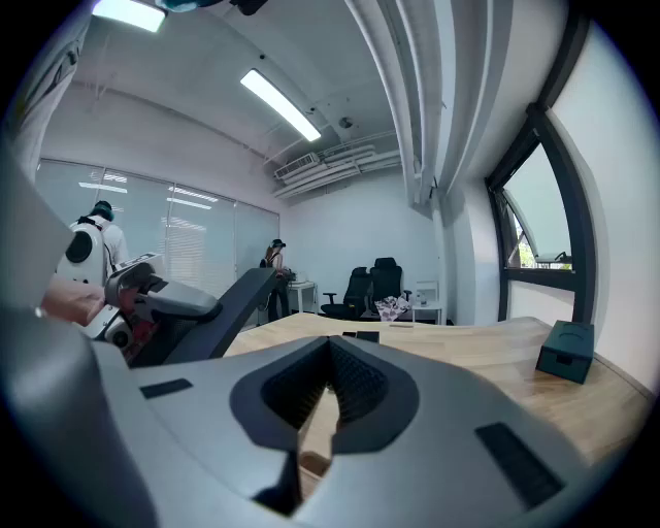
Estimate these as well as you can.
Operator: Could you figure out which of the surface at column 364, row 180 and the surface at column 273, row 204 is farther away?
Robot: the surface at column 273, row 204
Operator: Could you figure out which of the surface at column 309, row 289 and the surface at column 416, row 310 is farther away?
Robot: the surface at column 309, row 289
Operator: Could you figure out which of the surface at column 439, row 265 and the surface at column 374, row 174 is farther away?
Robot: the surface at column 374, row 174
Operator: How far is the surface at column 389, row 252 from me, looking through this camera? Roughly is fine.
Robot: 261 cm
